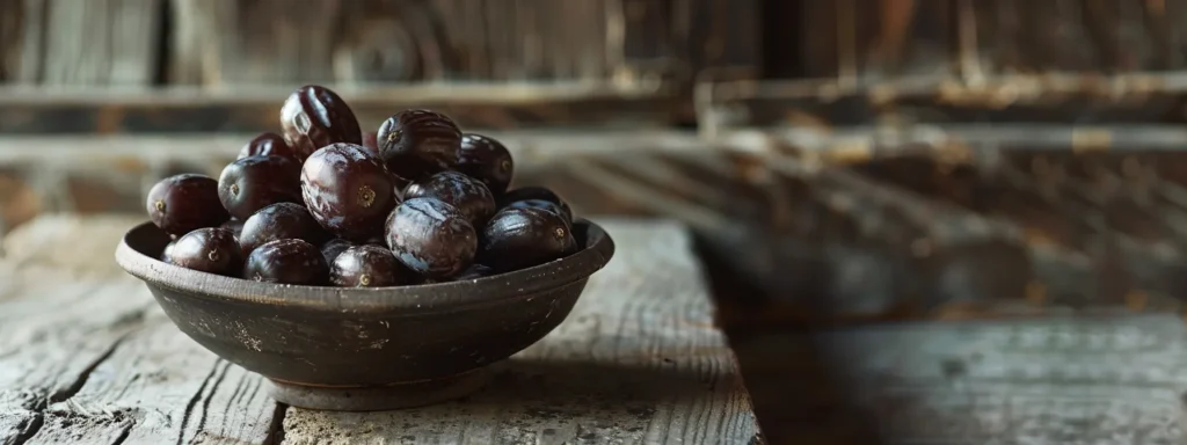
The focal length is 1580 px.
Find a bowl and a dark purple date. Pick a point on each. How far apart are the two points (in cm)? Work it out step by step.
Bowl: pixel (364, 323), depth ≈ 52.5 cm
Dark purple date: pixel (348, 191), depth ≈ 52.8 cm
Gap across the image ≈ 4.4 cm
Depth gap = 52.8 - 52.5 = 0.3 cm
Total distance = sqrt(gap across the image^2 + depth gap^2) = sqrt(4.4^2 + 0.3^2) = 4.4 cm
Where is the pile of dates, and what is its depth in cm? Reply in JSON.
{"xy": [361, 203], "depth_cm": 53.1}
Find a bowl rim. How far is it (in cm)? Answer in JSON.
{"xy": [372, 297], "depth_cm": 51.3}
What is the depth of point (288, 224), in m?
0.543
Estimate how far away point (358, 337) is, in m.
0.530
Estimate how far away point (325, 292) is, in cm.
51.4
